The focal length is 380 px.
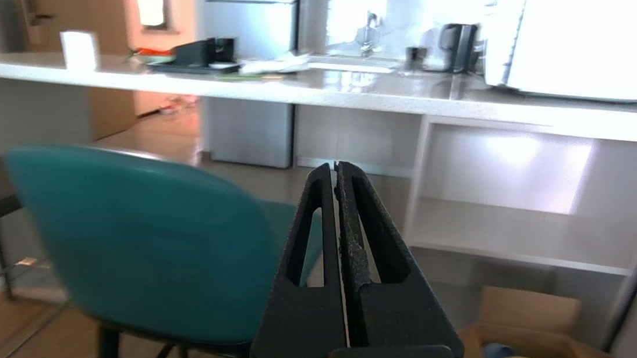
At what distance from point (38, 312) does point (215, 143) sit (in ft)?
5.86

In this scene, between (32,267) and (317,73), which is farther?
(32,267)

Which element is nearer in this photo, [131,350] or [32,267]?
[131,350]

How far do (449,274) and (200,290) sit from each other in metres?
1.17

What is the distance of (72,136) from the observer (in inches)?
65.80

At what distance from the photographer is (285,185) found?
2.59 metres

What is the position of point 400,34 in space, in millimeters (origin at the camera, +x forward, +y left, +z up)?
(2972, -638, 1131)

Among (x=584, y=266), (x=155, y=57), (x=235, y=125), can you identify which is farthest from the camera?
(x=235, y=125)

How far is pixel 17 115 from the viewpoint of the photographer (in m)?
1.40

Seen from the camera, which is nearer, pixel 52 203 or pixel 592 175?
pixel 52 203

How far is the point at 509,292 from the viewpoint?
1.03 meters

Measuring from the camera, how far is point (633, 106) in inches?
36.70

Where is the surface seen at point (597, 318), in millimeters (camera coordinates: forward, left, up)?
(1053, -777, -389)

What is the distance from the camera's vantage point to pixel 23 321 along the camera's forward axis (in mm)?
1245

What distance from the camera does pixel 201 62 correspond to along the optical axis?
1.25 metres

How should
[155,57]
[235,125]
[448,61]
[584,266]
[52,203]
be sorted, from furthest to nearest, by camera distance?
[235,125] → [448,61] → [155,57] → [584,266] → [52,203]

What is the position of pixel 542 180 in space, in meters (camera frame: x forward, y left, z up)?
(1.212, -0.712, -0.005)

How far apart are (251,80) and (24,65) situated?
27.42 inches

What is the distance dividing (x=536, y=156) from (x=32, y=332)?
5.729 ft

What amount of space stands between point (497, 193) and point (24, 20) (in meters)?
3.06

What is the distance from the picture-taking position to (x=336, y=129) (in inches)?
109.57

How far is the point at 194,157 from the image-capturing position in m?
3.03

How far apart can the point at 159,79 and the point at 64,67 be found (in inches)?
12.64
